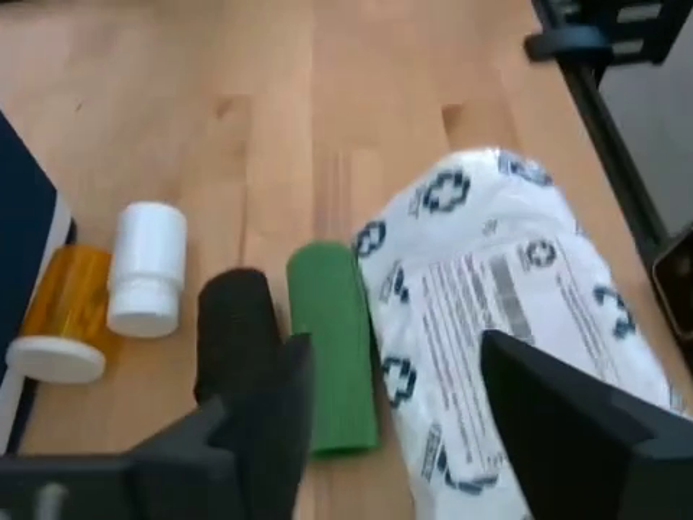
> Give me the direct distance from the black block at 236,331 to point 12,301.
12.4 cm
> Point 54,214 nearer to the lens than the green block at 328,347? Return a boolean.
False
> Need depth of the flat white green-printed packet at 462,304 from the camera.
21.1 cm
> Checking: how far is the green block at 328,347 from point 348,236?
9.5 cm
